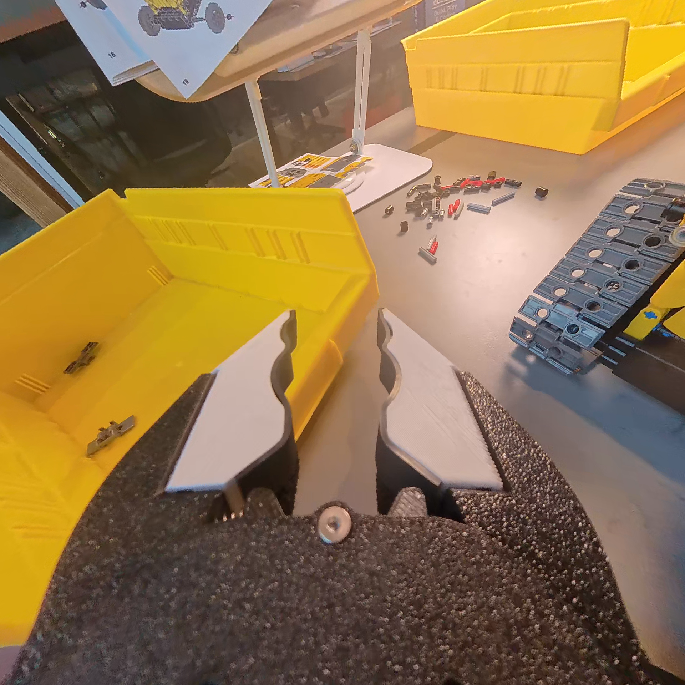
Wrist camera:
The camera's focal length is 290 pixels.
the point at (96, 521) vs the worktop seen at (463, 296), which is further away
The worktop seen at (463, 296) is the farther one.
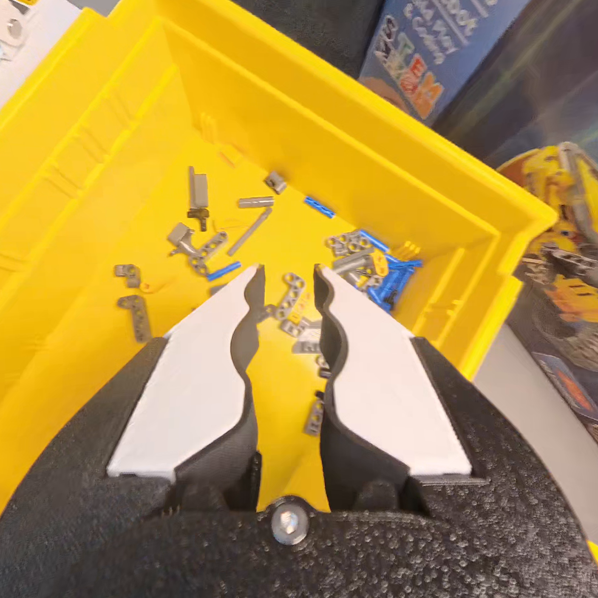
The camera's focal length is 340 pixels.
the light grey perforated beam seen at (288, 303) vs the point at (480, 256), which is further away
The light grey perforated beam seen at (288, 303) is the farther one.
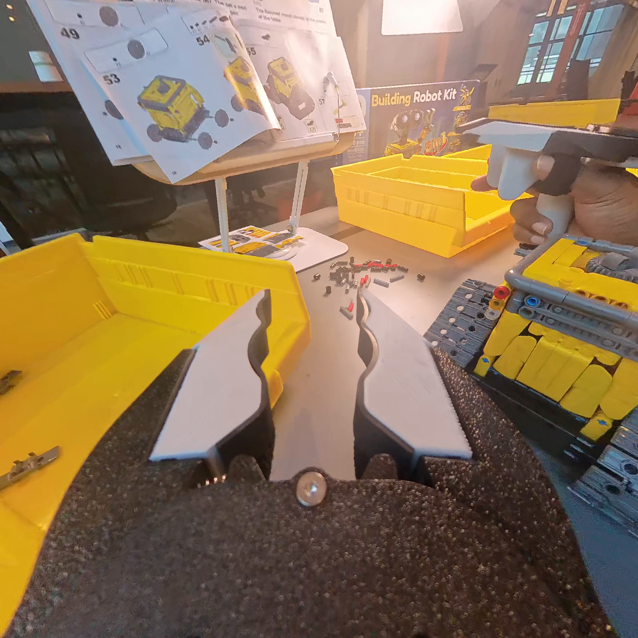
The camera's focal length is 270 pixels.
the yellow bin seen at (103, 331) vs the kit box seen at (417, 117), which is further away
The kit box is the farther one.
